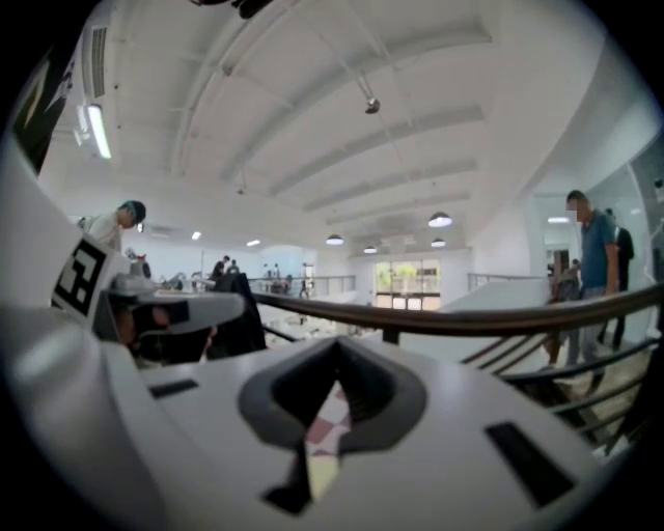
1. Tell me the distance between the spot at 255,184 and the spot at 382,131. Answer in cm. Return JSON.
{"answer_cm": 341.3}
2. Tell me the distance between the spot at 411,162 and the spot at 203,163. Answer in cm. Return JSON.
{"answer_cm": 462.9}
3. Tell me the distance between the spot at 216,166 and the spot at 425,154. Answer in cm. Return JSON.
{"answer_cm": 461.7}
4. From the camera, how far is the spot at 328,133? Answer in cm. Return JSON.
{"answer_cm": 243.0}
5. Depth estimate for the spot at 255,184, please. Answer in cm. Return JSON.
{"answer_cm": 379.5}
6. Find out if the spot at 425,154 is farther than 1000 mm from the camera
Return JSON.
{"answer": true}
